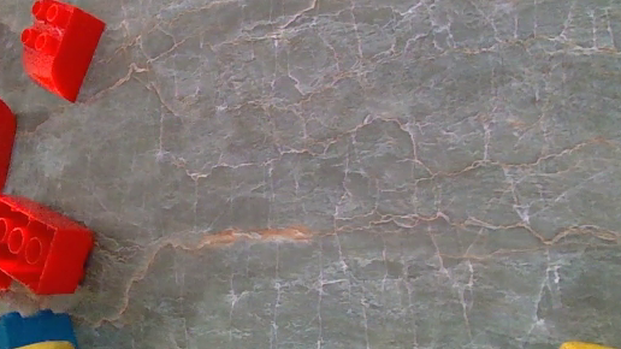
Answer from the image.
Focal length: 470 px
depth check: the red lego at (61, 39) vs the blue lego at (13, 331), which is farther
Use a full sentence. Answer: Between the red lego at (61, 39) and the blue lego at (13, 331), the more distant from the lens is the red lego.
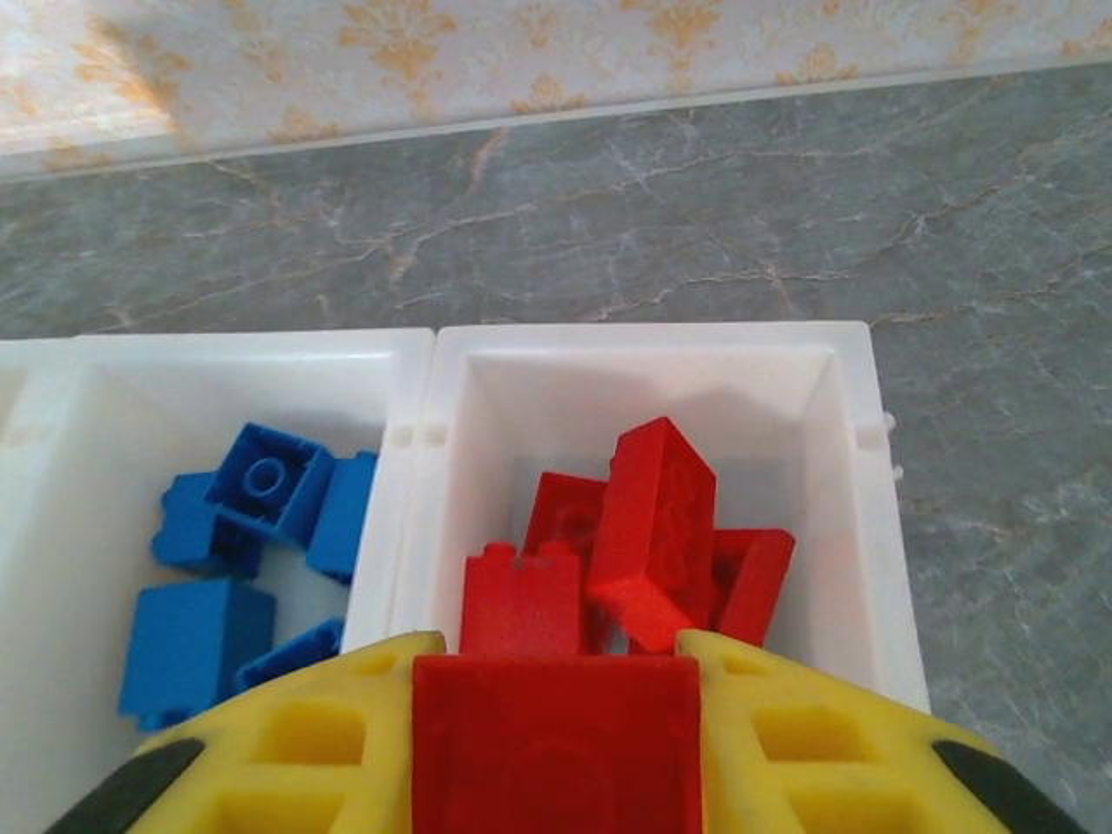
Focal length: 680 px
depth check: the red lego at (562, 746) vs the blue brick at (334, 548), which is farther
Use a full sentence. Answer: Between the red lego at (562, 746) and the blue brick at (334, 548), the more distant from the lens is the blue brick.
